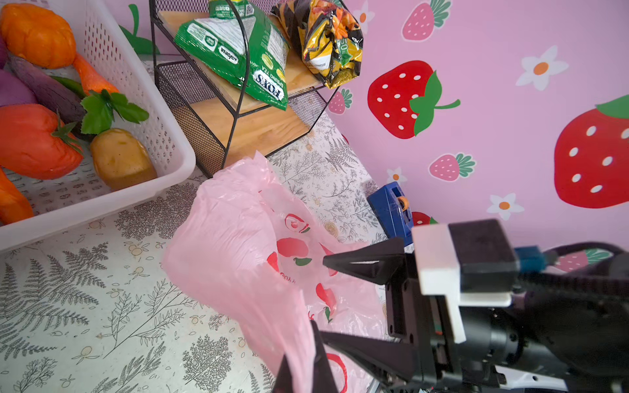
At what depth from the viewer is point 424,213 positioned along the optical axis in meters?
0.637

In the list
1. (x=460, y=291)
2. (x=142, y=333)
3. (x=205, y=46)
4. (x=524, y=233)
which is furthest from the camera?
(x=524, y=233)

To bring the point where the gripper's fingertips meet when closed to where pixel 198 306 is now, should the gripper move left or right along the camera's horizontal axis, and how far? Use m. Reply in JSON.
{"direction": "left", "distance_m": 0.148}

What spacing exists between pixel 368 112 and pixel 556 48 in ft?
1.179

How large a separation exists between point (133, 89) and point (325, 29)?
0.910ft

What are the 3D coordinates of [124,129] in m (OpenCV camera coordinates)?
(-0.273, -0.109, 0.333)

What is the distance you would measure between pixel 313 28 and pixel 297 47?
9.5 centimetres

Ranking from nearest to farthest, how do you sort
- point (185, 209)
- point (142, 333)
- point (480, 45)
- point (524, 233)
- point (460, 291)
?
point (460, 291)
point (142, 333)
point (185, 209)
point (480, 45)
point (524, 233)

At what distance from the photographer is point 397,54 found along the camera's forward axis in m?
0.541

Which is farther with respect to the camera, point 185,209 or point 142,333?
point 185,209

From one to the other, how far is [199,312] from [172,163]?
0.637 ft

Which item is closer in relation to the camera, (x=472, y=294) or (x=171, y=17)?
(x=472, y=294)

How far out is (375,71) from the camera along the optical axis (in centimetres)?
59.0

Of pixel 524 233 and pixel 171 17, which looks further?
pixel 524 233

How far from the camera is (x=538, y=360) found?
0.162 metres

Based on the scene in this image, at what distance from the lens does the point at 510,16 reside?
40.1 cm

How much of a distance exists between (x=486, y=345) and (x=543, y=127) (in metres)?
0.473

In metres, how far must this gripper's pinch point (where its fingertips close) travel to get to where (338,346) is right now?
0.103

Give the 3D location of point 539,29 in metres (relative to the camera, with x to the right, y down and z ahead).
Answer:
(0.410, -0.288, 0.384)

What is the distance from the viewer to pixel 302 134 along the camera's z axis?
55.1 centimetres

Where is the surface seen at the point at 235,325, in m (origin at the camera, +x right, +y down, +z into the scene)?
(-0.101, 0.162, 0.321)

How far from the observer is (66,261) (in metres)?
0.262

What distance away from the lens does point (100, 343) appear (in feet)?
0.813

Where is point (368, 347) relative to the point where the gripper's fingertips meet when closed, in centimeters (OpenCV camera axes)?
(4.9, 4.9, 7.1)

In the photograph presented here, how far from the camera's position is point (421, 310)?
6.74 inches

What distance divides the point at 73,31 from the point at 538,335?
646 millimetres

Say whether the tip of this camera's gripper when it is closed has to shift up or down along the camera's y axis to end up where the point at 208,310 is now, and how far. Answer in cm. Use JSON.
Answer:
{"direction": "down", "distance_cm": 8.8}
